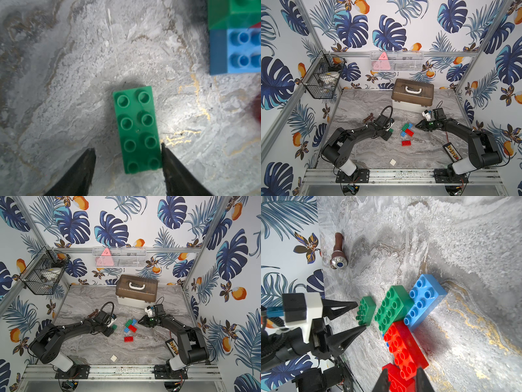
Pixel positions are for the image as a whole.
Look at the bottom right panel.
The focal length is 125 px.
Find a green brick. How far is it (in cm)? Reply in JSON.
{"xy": [393, 309], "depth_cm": 15.8}
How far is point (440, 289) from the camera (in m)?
0.139
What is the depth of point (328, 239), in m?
0.468
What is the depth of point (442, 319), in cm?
15.2
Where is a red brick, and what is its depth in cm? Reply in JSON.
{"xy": [405, 349], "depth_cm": 14.7}
